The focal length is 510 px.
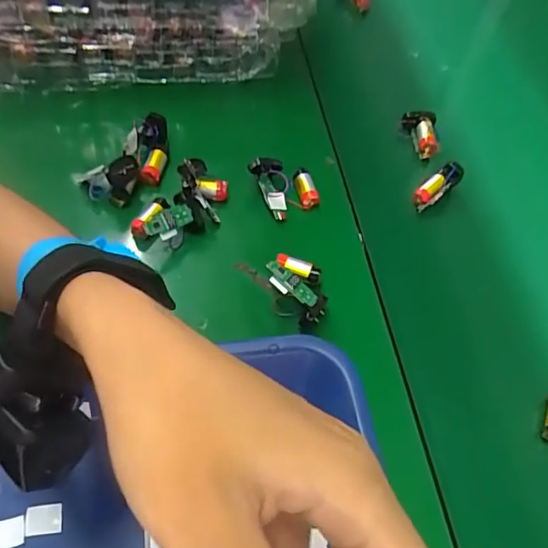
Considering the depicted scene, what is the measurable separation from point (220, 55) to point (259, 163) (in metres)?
0.145

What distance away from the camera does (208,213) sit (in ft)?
1.385

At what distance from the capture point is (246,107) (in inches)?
20.00

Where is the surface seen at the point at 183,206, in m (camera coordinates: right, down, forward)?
(-0.070, -0.052, 0.401)

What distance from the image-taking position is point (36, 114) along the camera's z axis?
0.493 metres

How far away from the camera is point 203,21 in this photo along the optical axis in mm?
466

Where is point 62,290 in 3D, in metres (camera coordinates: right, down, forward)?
(-0.080, 0.007, 0.197)

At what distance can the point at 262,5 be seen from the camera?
1.540ft

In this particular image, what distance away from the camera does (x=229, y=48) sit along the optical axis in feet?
1.620

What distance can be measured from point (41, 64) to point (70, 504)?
0.382 m

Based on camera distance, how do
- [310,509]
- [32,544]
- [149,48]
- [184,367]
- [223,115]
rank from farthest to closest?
1. [223,115]
2. [149,48]
3. [32,544]
4. [184,367]
5. [310,509]

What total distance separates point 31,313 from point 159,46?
34.4 centimetres

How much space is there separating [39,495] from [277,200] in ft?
0.892

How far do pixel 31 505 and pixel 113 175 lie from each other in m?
0.239

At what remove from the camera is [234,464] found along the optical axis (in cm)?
14.0

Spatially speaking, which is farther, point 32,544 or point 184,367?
point 32,544

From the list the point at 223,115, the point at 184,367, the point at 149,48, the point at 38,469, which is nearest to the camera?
the point at 184,367

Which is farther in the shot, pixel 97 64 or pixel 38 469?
pixel 97 64

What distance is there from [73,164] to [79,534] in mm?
364

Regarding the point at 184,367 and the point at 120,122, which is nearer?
the point at 184,367

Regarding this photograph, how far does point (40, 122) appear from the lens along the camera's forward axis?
0.494 m

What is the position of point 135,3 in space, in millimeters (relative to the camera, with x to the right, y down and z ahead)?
(-115, -225, 443)

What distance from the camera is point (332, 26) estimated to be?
679 mm
